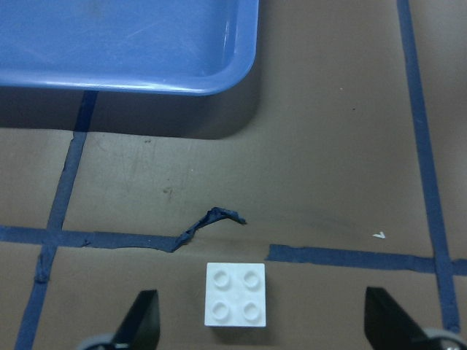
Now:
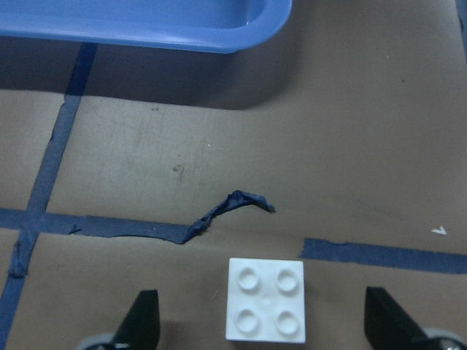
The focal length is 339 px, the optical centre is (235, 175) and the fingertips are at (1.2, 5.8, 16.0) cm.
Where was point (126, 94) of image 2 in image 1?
[124, 129]
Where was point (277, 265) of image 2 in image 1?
[244, 267]
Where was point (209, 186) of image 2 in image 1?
[193, 204]
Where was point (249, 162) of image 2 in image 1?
[225, 184]
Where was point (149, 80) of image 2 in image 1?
[142, 117]
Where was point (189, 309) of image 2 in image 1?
[178, 304]
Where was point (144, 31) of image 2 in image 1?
[135, 82]
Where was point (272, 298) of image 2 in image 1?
[240, 293]
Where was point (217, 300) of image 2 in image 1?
[200, 296]
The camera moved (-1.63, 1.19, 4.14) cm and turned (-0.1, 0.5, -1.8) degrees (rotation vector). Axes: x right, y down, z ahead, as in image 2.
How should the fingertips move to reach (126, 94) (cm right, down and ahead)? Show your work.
Match in image 1: (124, 129)
Lens distortion: small
With the camera's turn undone = (124, 129) rotated by (0.1, -0.5, 1.8) degrees = (122, 125)
Shift in y = 125 - 94 = 31 px
Pixels from centre = 125 - 175 = -50 px
Depth = (focal length × move down - pixels from centre × move ahead) / shift = (339 × 1.19 - (-50) × 4.14) / 31 = (403.41 - (-207)) / 31 = 610.41 / 31 = 19.7 cm
Right of the camera = (x - centre x) × depth / focal length = (126 - 235) × 19.7 / 339 = -6.3 cm
Down from the camera = (y - centre y) × depth / focal length = (94 - 175) × 19.7 / 339 = -4.7 cm
From the fingertips = (right, down, depth) - fingertips = (-6.3, -4.7, 19.7) - (1.2, 5.8, 16.0) = (-7.5, -10.5, 3.7) cm
Between the fingers? no
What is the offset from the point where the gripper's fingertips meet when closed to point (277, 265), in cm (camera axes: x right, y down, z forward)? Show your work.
Match in image 1: (244, 267)
Lens distortion: small
With the camera's turn undone = (244, 267) rotated by (0.1, -0.5, 1.8) degrees = (238, 267)
Shift in x = 238 - 277 = -39 px
Pixels from centre = 238 - 235 = 3 px
Depth = (focal length × move right - pixels from centre × move ahead) / shift = (339 × (-1.63) - 3 × 4.14) / (-39) = (-552.57 - 12.42) / (-39) = -564.99 / (-39) = 14.5 cm
Right of the camera = (x - centre x) × depth / focal length = (277 - 235) × 14.5 / 339 = 1.8 cm
Down from the camera = (y - centre y) × depth / focal length = (265 - 175) × 14.5 / 339 = 3.8 cm
From the fingertips = (right, down, depth) - fingertips = (1.8, 3.8, 14.5) - (1.2, 5.8, 16.0) = (0.6, -2.0, -1.5) cm
Between the fingers? no
